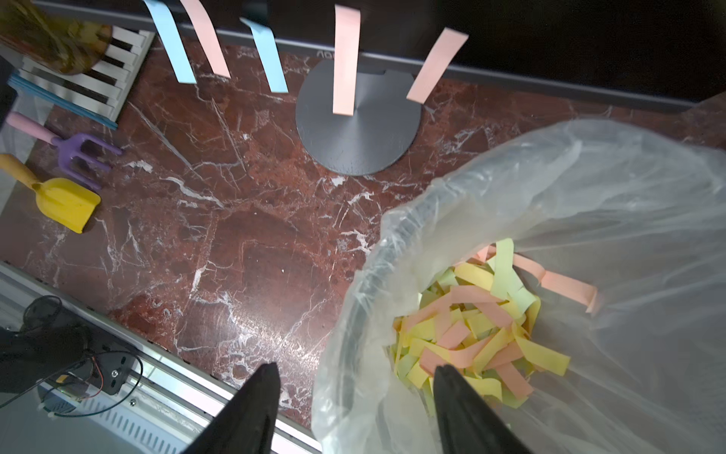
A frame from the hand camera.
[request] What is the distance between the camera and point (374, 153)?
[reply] About 39.2cm.
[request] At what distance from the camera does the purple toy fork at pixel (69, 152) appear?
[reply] About 43.0cm.
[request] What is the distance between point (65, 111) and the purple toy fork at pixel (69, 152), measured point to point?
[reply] About 9.7cm.
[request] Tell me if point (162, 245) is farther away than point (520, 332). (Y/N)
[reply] Y.
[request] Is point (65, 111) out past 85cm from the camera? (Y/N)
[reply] N.
